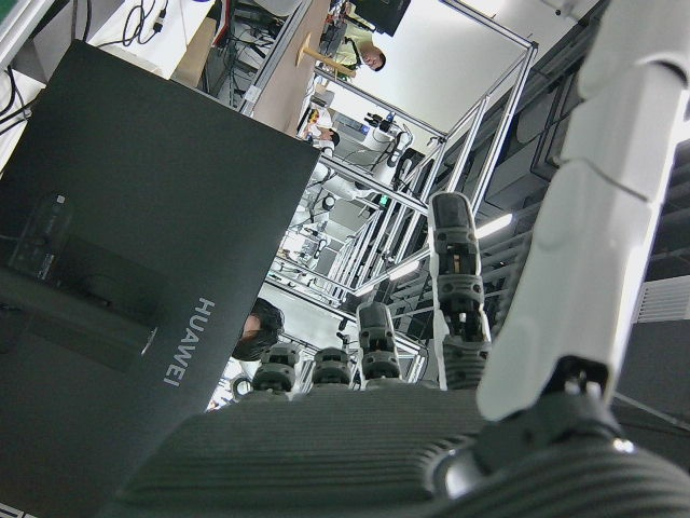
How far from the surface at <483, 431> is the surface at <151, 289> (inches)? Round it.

22

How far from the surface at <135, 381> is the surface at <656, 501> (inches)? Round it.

23

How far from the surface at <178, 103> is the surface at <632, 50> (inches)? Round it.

22

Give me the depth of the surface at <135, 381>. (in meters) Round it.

0.57

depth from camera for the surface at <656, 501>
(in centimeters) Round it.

6

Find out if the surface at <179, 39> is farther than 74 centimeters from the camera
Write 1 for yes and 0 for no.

1

